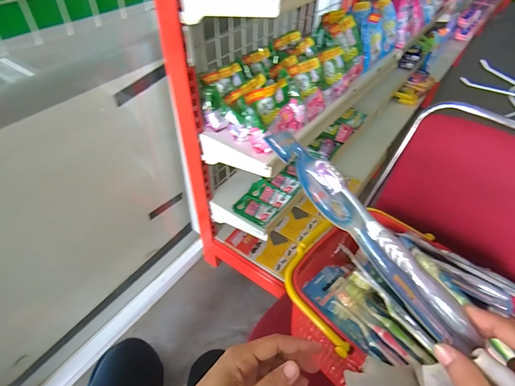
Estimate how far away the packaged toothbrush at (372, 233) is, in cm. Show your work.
Opposite edges: (277, 132), (472, 350)
Actual span across the line of sight ~ 24.0 cm
Apparent span = sqrt((472 - 277)**2 + (350 - 132)**2) = 292 px
Focal length ~ 310 px
Depth = focal length * actual span / apparent span = 310 * 24.0 / 292 = 25.5 cm
